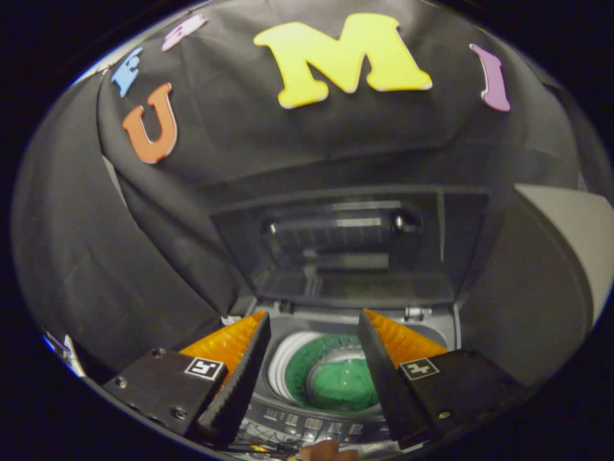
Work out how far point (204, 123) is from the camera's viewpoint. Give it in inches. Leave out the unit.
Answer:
17.2
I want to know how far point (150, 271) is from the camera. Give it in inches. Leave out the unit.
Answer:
29.0
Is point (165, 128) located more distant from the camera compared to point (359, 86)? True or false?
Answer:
True
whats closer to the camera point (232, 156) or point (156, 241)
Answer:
point (232, 156)
